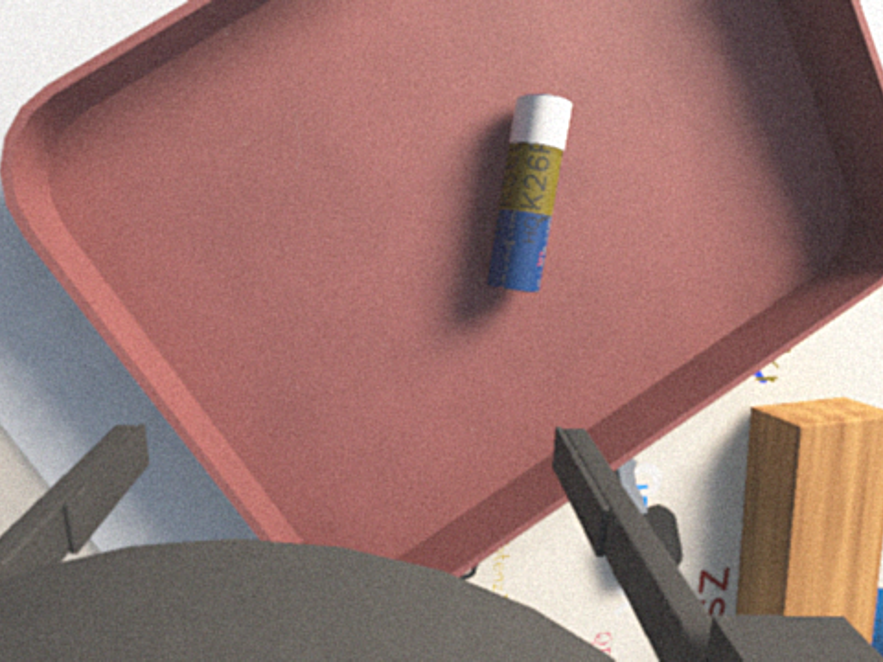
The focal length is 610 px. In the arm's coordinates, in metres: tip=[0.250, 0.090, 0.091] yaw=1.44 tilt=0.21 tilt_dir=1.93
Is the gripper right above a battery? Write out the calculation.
Battery: pixel (528, 192)
Spot straight below the gripper: (334, 393)
Error right in the image ≈ 0.049 m
Error up in the image ≈ 0.055 m
Image right, in the arm's axes = (cos(yaw), sin(yaw)) = (cos(1.44), sin(1.44)) = (0.130, 0.991)
Image up, in the arm's axes = (-sin(yaw), cos(yaw)) = (-0.991, 0.130)
Move = error right × image right + error up × image up = 0.049 × (0.130, 0.991) + 0.055 × (-0.991, 0.130) = (-0.048, 0.056) m
Goal = tip + move = (0.250, 0.090) + (-0.048, 0.056) = (0.202, 0.146) m
Distance to move = √((-0.048)² + 0.056²) = 0.074 m
Lined up (within 0.02 m)? 0.074 ≥ 0.02, so no
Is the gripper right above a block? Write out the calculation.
Block: pixel (815, 510)
Spot straight below the gripper: (334, 393)
Error right in the image ≈ 0.148 m
Error up in the image ≈ -0.041 m
Image right, in the arm's axes = (cos(yaw), sin(yaw)) = (cos(1.44), sin(1.44)) = (0.130, 0.991)
Image up, in the arm's axes = (-sin(yaw), cos(yaw)) = (-0.991, 0.130)
Move = error right × image right + error up × image up = 0.148 × (0.130, 0.991) + (-0.041) × (-0.991, 0.130) = (0.060, 0.141) m
Goal = tip + move = (0.250, 0.090) + (0.060, 0.141) = (0.310, 0.231) m
Distance to move = √(0.060² + 0.141²) = 0.153 m
Lined up (within 0.02 m)? 0.153 ≥ 0.02, so no
